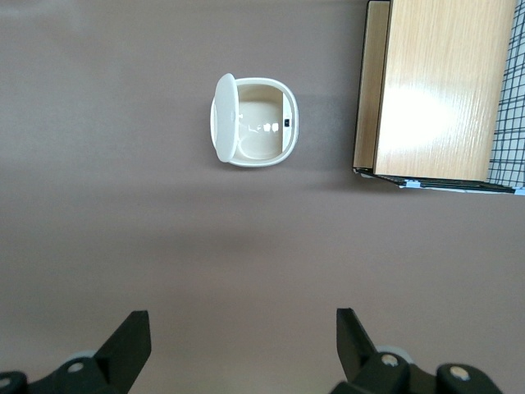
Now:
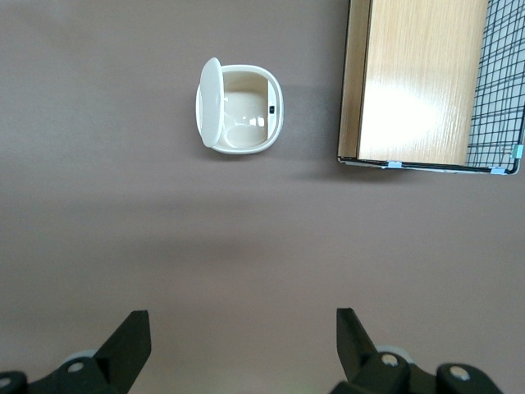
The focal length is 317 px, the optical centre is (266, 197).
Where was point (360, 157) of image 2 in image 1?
[377, 171]
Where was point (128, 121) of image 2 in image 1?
[143, 130]
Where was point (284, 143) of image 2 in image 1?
[298, 153]
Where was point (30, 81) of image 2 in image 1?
[50, 92]
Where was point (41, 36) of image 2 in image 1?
[60, 47]
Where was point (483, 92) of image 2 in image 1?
[507, 106]
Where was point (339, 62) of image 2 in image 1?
[355, 71]
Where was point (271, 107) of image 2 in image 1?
[287, 120]
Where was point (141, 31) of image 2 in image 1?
[157, 41]
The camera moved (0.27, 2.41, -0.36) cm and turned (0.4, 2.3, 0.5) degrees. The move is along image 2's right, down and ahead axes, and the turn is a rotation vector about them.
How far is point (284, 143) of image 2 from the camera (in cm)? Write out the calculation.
Same point in image 1: (298, 153)
Lens distortion: small
With the camera's turn undone = (298, 153) rotated by (-0.4, -2.3, -0.5) degrees = (285, 155)
Shift in y = 155 − 143 = 12 px
Pixels from centre = 155 − 197 = -42 px
Depth = (focal length × move down − pixels from centre × move ahead) / shift = (317 × 2.41 − (-42) × (-0.36)) / 12 = (763.97 − 15.12) / 12 = 748.85 / 12 = 62.4 cm
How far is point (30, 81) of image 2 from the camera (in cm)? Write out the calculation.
Same point in image 1: (50, 92)
Lens distortion: small
With the camera's turn undone = (50, 92) rotated by (-0.4, -2.3, -0.5) degrees = (30, 93)
Shift in y = 93 − 81 = 12 px
Pixels from centre = 93 − 197 = -104 px
Depth = (focal length × move down − pixels from centre × move ahead) / shift = (317 × 2.41 − (-104) × (-0.36)) / 12 = (763.97 − 37.44) / 12 = 726.53 / 12 = 60.5 cm
